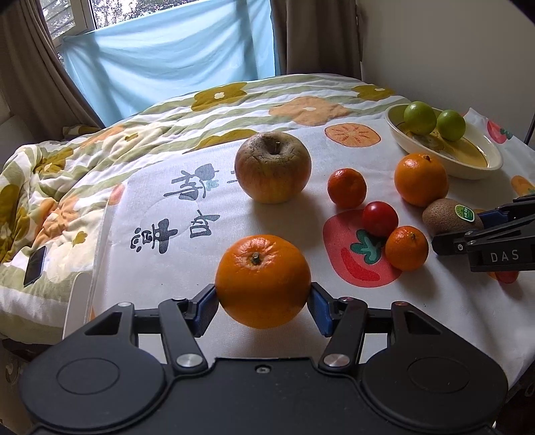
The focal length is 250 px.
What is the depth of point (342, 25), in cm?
104.9
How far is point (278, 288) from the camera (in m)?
0.121
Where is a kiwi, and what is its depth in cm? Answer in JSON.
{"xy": [441, 218], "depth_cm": 17.3}
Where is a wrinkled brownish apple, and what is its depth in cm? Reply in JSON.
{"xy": [272, 163], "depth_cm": 20.7}
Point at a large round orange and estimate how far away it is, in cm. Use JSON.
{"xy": [262, 277], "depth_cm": 12.2}
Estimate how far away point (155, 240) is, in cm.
23.6
